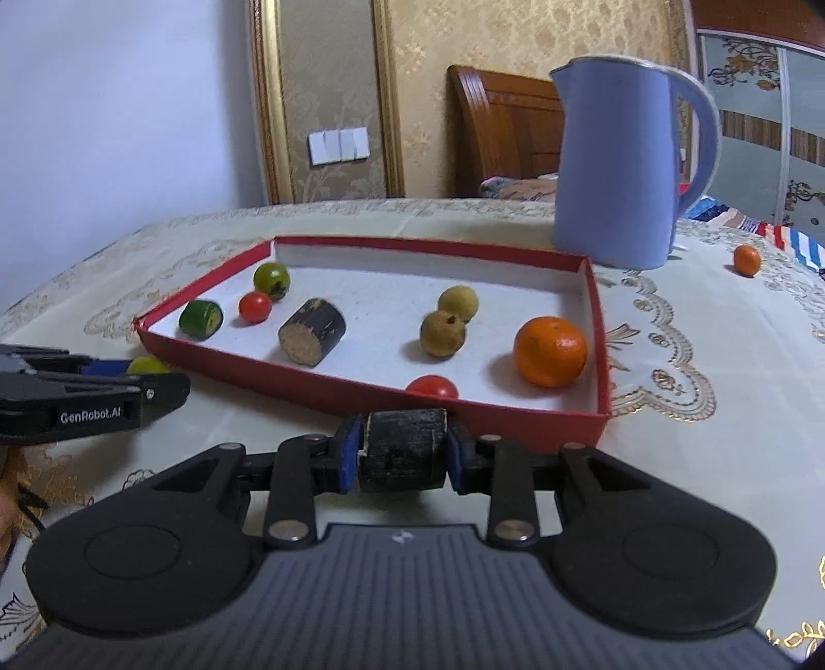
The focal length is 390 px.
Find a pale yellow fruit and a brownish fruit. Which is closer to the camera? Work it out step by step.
Pale yellow fruit: at (459, 301), depth: about 26.7 cm
Brownish fruit: at (442, 333), depth: about 23.2 cm
Comparison: 23.2 < 26.7
Closer to the camera: brownish fruit
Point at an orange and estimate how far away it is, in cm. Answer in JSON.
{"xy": [548, 347], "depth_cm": 20.0}
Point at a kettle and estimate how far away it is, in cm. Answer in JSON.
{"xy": [620, 203], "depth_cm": 34.1}
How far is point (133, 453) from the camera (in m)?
0.179
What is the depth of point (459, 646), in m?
0.034
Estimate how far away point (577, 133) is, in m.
0.350
